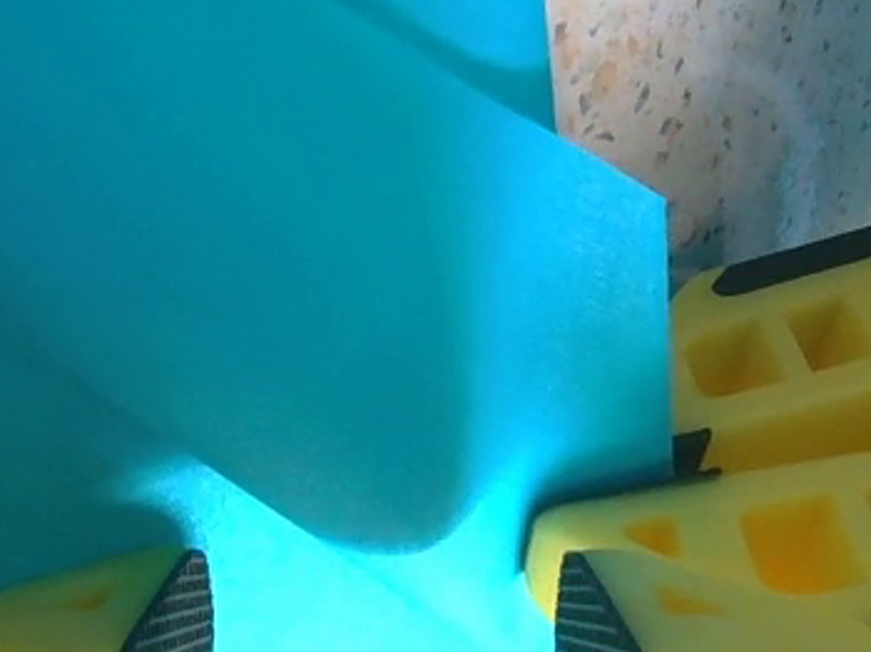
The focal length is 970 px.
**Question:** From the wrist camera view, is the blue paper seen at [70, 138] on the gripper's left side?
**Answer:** Yes

